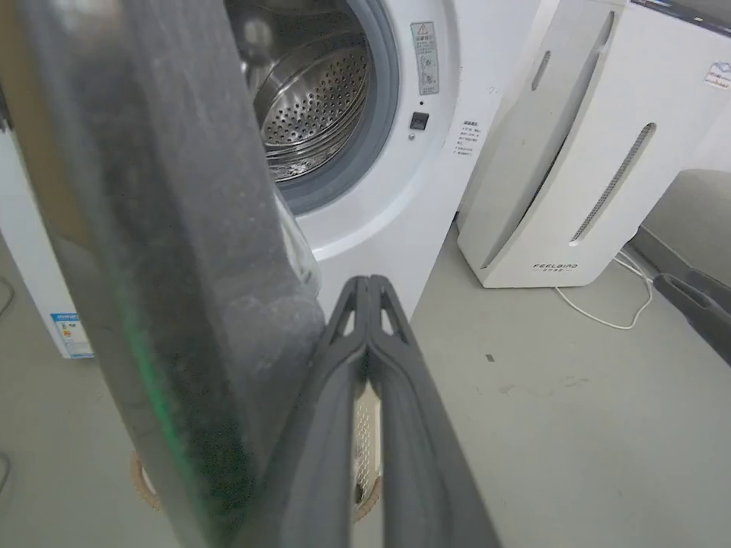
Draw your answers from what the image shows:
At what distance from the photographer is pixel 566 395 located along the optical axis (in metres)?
0.795

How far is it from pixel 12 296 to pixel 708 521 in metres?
1.382

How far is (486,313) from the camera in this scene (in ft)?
3.097

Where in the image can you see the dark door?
(145, 227)

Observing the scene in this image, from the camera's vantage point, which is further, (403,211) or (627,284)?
(627,284)

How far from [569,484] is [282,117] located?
0.907 metres

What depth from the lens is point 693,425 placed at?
0.783 meters

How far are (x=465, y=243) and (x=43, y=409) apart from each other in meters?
0.996

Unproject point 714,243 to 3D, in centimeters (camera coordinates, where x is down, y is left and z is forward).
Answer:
(-9.1, -107.4, 107.0)

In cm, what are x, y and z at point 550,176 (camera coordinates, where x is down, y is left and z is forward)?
(-21.0, -39.4, 77.4)

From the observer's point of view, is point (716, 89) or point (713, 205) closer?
point (716, 89)

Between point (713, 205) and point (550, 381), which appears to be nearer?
point (550, 381)

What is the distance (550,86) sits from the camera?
28.83 inches

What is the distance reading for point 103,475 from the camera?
20.91 inches

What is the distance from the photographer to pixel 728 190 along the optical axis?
108.4cm

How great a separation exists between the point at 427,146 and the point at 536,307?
0.674 m

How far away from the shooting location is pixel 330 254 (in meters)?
0.580

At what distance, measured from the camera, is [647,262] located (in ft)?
4.165
